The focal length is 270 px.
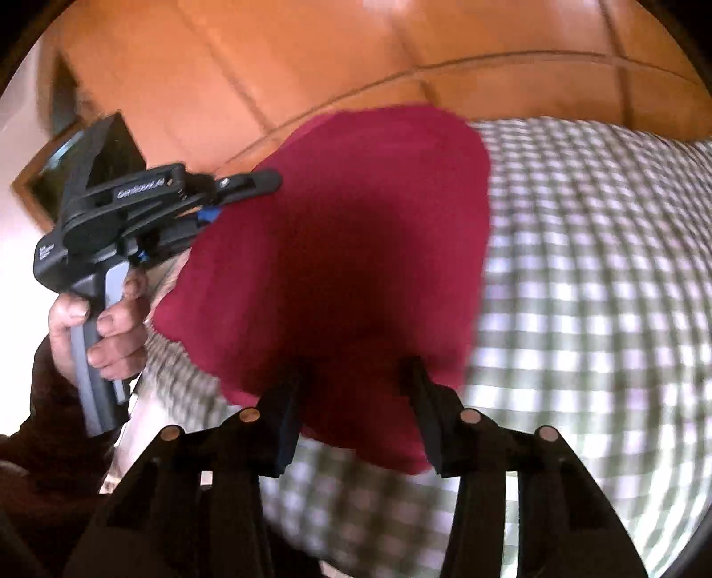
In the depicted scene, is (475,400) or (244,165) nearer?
(475,400)

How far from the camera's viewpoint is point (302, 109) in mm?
475

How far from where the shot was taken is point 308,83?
41.9 cm

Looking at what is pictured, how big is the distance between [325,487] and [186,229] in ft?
0.673

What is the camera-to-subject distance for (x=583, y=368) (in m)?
0.135

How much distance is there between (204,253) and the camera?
5.05 inches

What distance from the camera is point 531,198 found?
0.783ft

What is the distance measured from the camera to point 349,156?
0.479 ft

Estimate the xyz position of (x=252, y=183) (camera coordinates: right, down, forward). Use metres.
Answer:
(-0.060, -0.068, 0.142)

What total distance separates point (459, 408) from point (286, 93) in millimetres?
621

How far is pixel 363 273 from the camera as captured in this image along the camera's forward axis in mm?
131

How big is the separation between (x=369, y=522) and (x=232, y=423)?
13.7 centimetres

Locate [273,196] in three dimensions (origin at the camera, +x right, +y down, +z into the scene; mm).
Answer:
(-46, -58, 142)

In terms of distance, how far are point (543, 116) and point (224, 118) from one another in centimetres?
71.4

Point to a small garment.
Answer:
[338, 249]

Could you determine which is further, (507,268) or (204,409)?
(204,409)

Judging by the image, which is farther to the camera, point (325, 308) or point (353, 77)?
point (353, 77)

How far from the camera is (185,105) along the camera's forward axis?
512mm
